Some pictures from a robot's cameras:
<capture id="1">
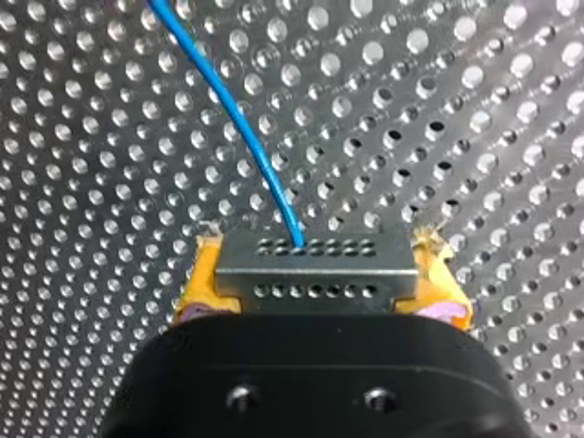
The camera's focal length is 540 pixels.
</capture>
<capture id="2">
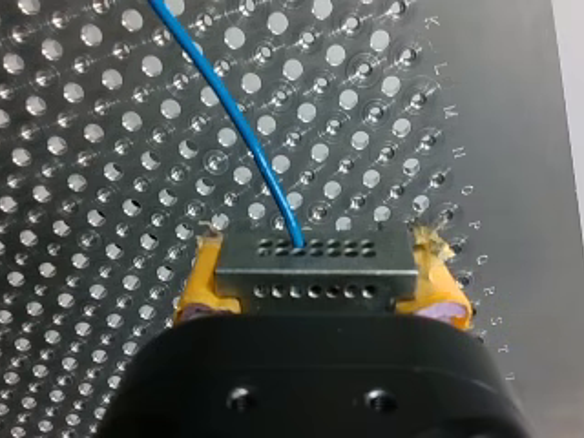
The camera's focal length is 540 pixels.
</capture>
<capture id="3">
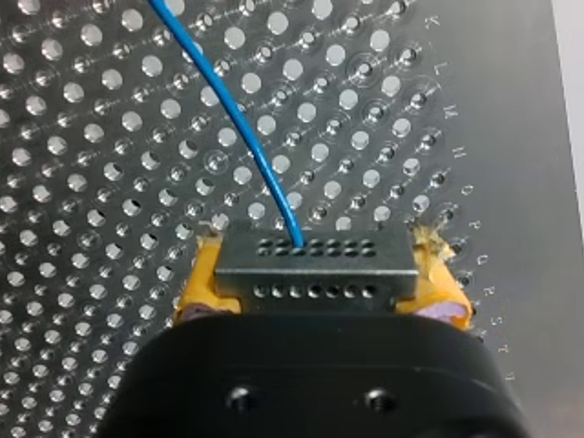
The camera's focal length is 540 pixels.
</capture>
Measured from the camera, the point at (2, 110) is 26.7 centimeters away.
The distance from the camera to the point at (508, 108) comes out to 24.7 centimeters.
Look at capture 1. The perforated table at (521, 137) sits 24.1 centimeters from the camera.
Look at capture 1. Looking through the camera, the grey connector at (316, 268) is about 11.7 centimeters away.
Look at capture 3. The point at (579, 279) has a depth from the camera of 28.1 centimeters.
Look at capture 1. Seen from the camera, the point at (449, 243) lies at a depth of 27.3 centimeters.
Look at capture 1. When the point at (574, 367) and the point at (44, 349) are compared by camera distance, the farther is the point at (44, 349).
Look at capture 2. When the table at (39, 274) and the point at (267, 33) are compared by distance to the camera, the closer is the point at (267, 33).
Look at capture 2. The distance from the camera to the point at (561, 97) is 24.4 centimeters.
